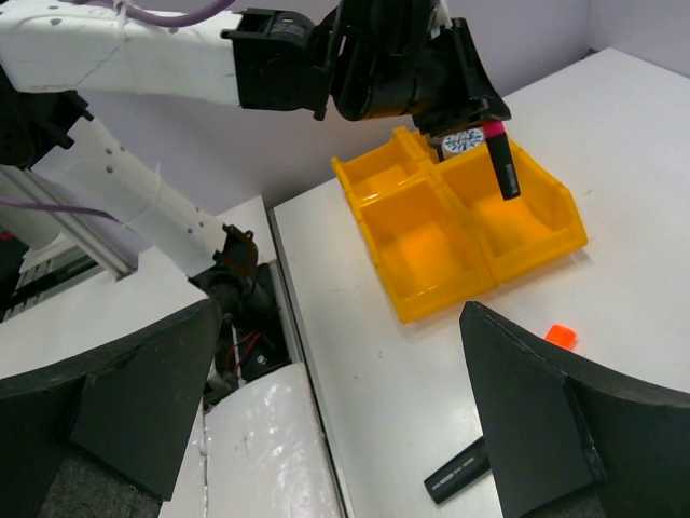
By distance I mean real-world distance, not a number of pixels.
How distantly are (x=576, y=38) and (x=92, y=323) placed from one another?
1.047 m

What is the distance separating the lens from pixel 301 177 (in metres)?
0.826

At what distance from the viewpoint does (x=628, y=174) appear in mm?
572

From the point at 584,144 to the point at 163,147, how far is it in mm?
680

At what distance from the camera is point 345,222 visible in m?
0.701

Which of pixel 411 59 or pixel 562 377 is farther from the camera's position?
pixel 411 59

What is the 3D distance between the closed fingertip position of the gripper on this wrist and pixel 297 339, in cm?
44.1

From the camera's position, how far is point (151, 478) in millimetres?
101

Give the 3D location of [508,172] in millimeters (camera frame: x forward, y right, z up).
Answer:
(443, 162, 88)

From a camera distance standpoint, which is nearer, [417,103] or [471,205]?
[417,103]

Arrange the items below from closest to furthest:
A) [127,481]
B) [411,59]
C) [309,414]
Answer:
[127,481], [411,59], [309,414]

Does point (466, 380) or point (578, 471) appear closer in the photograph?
point (578, 471)

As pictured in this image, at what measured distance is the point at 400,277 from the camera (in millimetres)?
583

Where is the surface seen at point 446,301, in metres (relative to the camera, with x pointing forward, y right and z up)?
(0.502, 0.110, -0.054)

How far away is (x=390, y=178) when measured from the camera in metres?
0.733

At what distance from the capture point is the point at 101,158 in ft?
1.315

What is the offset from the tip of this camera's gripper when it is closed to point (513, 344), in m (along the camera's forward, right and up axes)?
(-0.047, 0.045, -0.003)

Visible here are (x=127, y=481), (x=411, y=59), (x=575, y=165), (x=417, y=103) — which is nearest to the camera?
(x=127, y=481)

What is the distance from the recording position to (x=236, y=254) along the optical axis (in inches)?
20.53

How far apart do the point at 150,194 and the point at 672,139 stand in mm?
681

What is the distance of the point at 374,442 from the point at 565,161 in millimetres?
483

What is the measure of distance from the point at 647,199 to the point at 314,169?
0.546m

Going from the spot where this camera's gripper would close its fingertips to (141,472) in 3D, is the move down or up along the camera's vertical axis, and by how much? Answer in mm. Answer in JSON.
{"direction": "down", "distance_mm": 31}

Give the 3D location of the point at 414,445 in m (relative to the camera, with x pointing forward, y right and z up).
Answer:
(0.435, 0.062, -0.195)

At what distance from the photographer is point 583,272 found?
49.9 cm

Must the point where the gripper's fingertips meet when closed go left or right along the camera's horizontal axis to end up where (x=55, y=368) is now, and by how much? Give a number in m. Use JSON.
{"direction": "left", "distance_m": 0.056}

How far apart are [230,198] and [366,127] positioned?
292 mm
